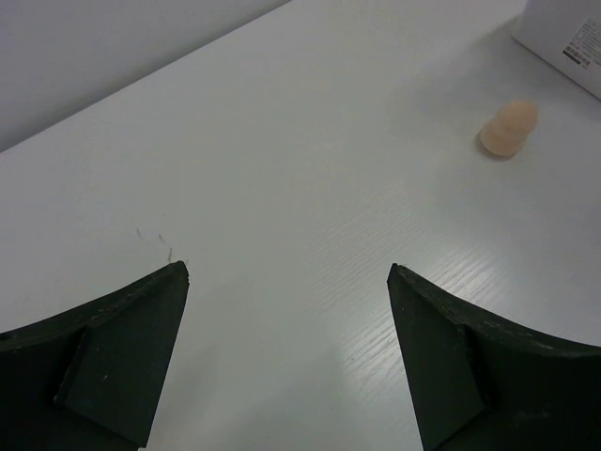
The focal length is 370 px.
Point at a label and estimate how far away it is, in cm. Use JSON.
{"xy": [583, 49], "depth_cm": 36.5}
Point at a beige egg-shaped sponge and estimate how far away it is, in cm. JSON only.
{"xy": [503, 135], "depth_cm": 33.2}
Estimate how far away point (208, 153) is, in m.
0.37
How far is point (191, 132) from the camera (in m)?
0.38
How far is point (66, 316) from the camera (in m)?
0.09
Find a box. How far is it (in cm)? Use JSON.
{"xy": [560, 30], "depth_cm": 37.3}
